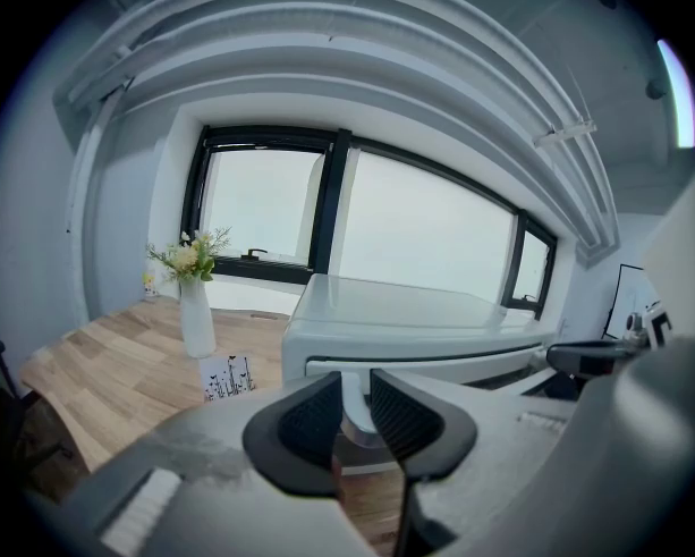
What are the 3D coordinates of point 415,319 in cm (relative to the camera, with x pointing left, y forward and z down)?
(-6.5, 15.4, 3.9)

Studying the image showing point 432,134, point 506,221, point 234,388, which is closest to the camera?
point 234,388

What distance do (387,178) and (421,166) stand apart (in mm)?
266

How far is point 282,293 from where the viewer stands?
1020 mm

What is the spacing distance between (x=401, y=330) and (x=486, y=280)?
1.598 meters

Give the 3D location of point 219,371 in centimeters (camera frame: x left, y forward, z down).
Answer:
(22.6, 23.7, 16.2)

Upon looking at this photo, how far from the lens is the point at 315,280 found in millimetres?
268

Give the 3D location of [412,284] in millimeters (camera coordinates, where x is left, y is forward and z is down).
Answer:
(-453, 1151, 39)

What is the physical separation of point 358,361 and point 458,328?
113 millimetres

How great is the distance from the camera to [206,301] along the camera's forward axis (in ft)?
1.281

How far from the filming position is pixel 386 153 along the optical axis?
0.942 m

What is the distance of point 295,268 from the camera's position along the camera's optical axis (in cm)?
98.9

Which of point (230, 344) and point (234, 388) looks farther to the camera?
point (230, 344)

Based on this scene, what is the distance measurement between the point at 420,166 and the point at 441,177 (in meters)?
0.194

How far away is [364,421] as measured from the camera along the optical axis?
8.9cm

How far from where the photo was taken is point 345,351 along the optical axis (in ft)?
0.388

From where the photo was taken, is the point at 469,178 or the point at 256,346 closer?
the point at 256,346

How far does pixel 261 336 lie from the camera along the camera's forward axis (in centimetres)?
55.5

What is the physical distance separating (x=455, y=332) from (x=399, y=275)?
1022 millimetres

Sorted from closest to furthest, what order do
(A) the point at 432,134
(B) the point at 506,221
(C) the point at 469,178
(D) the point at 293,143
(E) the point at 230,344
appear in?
(E) the point at 230,344
(A) the point at 432,134
(D) the point at 293,143
(C) the point at 469,178
(B) the point at 506,221

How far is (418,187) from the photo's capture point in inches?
40.70

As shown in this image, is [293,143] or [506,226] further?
[506,226]

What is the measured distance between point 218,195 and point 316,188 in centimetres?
65.3
